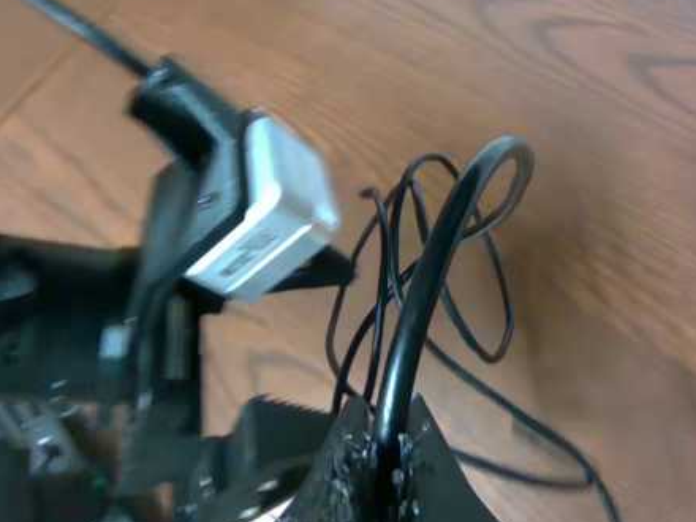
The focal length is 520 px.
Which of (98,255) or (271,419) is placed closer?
(271,419)

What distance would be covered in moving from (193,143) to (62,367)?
0.08 m

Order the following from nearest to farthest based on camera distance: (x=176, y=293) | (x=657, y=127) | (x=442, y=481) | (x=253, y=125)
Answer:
(x=442, y=481) < (x=253, y=125) < (x=176, y=293) < (x=657, y=127)

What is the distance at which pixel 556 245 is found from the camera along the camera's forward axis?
45.4 centimetres

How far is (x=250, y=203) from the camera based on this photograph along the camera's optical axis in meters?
0.14

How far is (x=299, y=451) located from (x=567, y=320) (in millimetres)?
331

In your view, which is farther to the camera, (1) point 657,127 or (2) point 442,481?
(1) point 657,127

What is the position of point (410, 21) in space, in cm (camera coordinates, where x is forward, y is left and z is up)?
(60.4, -7.5, 28.6)

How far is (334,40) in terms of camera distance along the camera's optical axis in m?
0.63

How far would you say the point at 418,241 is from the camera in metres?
0.50

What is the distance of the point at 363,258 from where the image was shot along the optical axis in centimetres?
50.9

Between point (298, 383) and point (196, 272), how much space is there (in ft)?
1.14

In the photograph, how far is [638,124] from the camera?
1.543 ft

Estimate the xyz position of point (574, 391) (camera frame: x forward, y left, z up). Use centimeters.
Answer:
(40.6, -18.4, -10.5)

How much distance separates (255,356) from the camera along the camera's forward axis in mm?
506

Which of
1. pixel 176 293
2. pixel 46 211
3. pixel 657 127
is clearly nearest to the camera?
pixel 176 293

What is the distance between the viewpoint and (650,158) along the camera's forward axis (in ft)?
1.49

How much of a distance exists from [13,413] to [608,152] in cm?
63.5

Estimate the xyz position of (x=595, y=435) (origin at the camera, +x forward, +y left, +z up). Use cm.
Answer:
(39.0, -19.3, -13.6)

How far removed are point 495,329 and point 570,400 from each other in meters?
0.08

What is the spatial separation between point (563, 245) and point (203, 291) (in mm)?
364

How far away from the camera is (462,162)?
513 millimetres

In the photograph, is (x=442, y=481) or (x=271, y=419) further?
(x=271, y=419)
